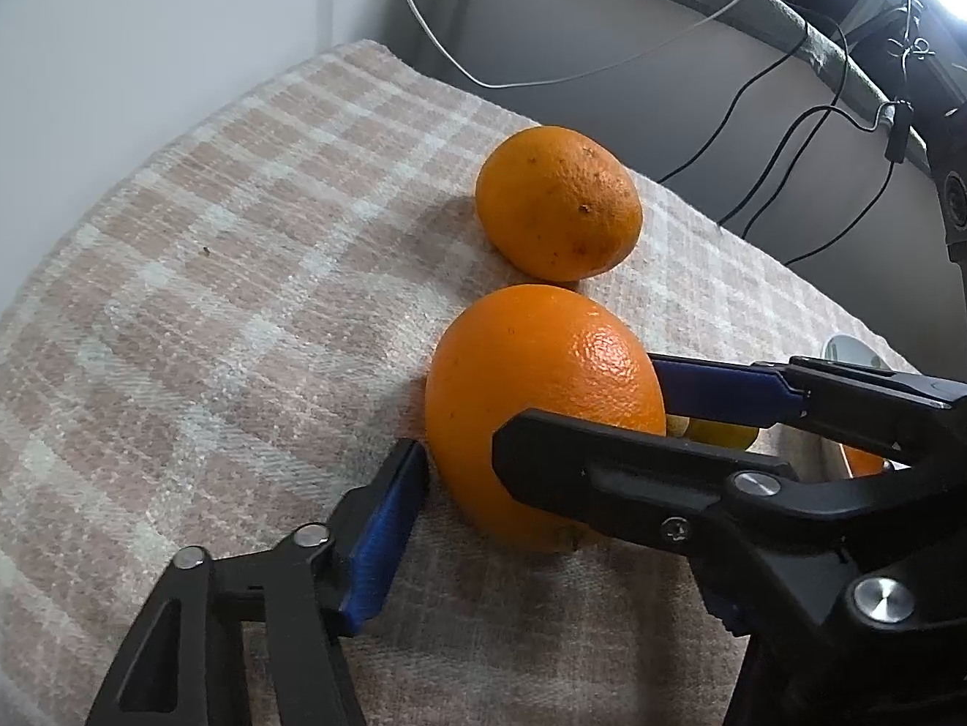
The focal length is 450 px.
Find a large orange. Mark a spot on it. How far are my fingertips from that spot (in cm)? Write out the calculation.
Where the fingertips would meet: at (544, 444), depth: about 13.1 cm
Large orange: at (559, 207), depth: about 16.8 cm
Forward = object depth - fingertip depth = 16.8 - 13.1 = 3.7 cm
Right of the fingertips: about 0.6 cm
Down from the fingertips: about -8.0 cm
Straight-line distance = sqrt(forward^2 + right^2 + down^2) = sqrt(3.7^2 + 0.6^2 + (-8.0)^2) = 8.8 cm
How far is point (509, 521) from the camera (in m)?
0.092
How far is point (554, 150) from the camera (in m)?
0.172
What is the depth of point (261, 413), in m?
0.109
